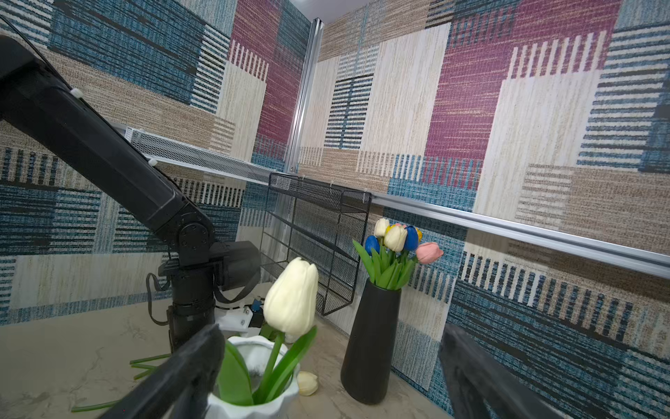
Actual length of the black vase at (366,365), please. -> 21.2 cm
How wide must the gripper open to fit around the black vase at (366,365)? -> 8.7 cm
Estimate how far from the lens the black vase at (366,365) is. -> 46.1 cm
